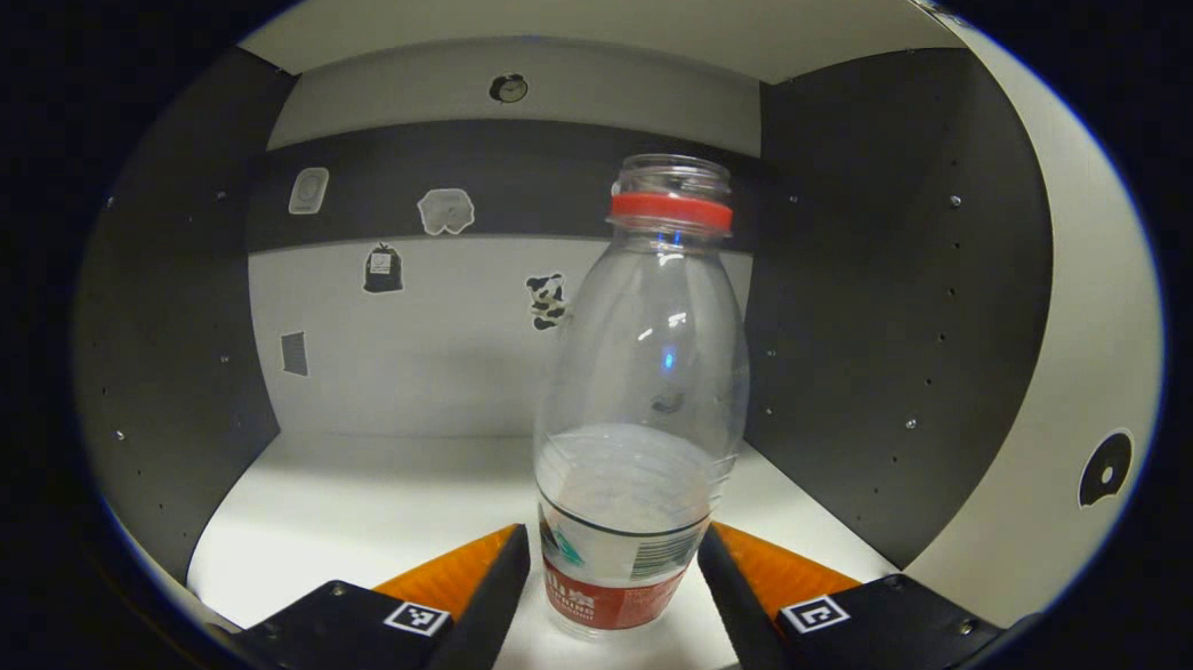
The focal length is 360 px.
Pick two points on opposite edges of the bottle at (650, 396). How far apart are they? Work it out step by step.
Physical size ≈ 5.7 cm
Edge pixels: (553, 368), (745, 424)
Size in the image = sqrt((745 - 553)^2 + (424 - 368)^2) = 200 px
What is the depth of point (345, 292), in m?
0.25
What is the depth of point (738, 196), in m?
0.31
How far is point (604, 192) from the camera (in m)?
0.28
